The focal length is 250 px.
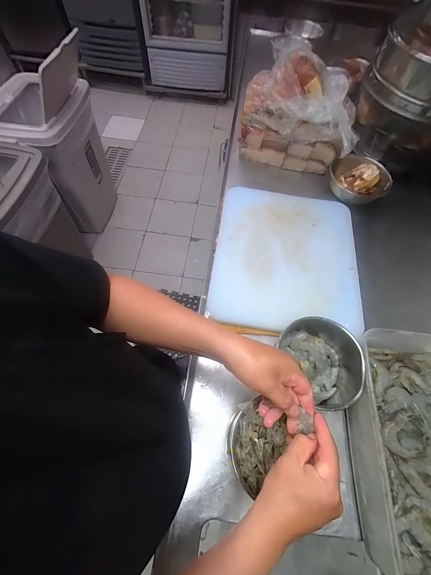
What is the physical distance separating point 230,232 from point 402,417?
1.674ft

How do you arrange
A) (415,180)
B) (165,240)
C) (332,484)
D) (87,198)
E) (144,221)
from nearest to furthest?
(332,484) → (415,180) → (87,198) → (165,240) → (144,221)

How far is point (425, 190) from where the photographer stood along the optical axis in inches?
29.77

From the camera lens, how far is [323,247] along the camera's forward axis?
2.025ft

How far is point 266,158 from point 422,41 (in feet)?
1.385

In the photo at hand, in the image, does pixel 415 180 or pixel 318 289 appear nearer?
pixel 318 289

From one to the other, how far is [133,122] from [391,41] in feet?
7.499

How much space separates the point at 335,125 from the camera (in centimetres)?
64.6

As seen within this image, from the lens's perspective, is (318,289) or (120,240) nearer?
(318,289)

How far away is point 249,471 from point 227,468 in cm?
9.5

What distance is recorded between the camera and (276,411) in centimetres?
33.9

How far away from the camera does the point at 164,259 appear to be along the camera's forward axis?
5.706ft

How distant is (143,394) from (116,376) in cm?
4.7

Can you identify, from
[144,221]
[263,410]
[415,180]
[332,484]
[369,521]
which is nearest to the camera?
[332,484]

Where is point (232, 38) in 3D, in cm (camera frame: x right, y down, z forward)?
(13.5, -203.5, 207.3)

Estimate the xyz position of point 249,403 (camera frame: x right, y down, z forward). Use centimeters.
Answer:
(5.3, 18.3, 39.9)

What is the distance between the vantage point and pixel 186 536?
400 millimetres

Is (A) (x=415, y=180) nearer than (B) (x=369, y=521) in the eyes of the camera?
No

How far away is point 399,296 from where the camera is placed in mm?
630

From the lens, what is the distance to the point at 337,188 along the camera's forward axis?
69.6 cm

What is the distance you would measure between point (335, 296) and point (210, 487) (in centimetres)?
44.5

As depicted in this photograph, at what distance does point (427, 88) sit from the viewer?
2.061 feet

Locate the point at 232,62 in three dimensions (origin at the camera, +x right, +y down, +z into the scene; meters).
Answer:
(0.140, -1.831, 2.073)
